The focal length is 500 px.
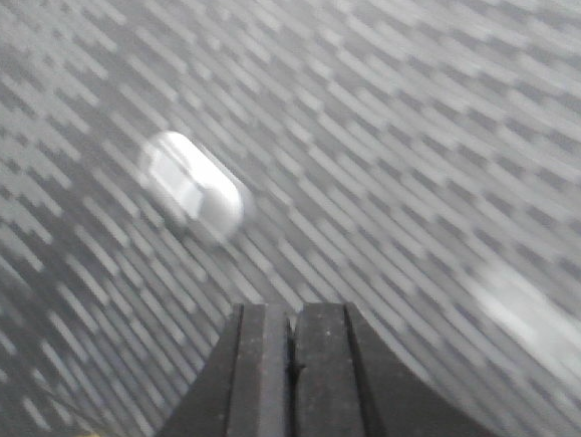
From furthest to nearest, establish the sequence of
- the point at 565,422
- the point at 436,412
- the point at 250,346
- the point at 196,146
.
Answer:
the point at 196,146
the point at 565,422
the point at 250,346
the point at 436,412

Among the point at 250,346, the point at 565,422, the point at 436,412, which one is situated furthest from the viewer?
the point at 565,422

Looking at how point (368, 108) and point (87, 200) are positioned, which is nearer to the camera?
point (368, 108)

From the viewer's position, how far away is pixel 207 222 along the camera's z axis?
26.7cm

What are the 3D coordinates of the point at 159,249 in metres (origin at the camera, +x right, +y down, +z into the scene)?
(-0.072, 0.017, 0.274)

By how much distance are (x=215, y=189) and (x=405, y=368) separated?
0.638 ft

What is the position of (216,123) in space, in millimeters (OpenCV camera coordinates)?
(-40, -51, 266)

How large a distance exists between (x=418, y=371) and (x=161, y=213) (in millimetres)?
156

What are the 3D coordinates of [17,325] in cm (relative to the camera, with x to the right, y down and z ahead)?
(-16.2, 6.4, 30.0)

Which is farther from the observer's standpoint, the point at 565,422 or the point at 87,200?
the point at 87,200

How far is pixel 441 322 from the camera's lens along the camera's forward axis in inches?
8.80

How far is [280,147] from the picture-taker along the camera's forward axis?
252 mm

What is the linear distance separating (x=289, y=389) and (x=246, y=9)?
228 millimetres

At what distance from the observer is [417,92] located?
0.231 m

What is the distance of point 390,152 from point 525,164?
57 millimetres

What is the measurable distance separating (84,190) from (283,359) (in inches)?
9.34

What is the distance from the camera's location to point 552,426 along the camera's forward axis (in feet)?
0.677

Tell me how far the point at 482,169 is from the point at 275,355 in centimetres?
16.1

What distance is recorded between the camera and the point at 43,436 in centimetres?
28.7

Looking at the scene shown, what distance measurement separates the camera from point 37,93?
0.303m

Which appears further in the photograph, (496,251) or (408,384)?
(496,251)

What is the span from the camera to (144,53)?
0.281m

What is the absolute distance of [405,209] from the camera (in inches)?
9.07
